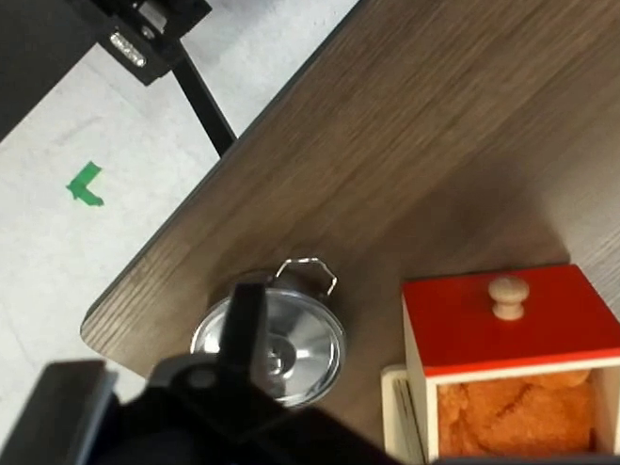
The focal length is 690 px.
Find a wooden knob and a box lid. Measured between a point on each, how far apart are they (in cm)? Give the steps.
Wooden knob: at (510, 289), depth ≈ 41.9 cm
Box lid: at (568, 329), depth ≈ 40.1 cm
Offset in the image plane ≈ 3.7 cm
Depth offset = 41.9 − 40.1 = 1.8 cm
Total distance = √(offset in the image plane² + depth offset²) = √(3.7² + 1.8²) = 4.1 cm
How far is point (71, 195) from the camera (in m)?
1.254
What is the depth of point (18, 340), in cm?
139.3
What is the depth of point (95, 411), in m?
0.103
